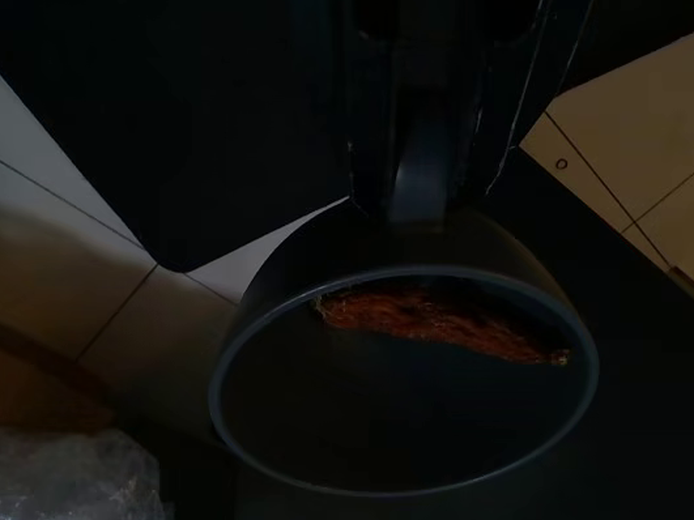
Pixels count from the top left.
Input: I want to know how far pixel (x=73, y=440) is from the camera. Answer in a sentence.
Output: Relative to the camera, pixel (x=73, y=440) sits at a depth of 0.636 metres.
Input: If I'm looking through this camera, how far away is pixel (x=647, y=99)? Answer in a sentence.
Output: The depth at pixel (x=647, y=99) is 0.797 metres.
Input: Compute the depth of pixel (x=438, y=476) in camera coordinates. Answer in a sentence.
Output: Measured from the camera, pixel (x=438, y=476) is 0.159 metres away.
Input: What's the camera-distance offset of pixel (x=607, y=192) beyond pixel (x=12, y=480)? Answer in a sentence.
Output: Compared with pixel (x=12, y=480), pixel (x=607, y=192) is farther from the lens by 0.310 metres.
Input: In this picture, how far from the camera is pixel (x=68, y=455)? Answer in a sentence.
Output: From the lens, pixel (x=68, y=455) is about 0.614 metres away.
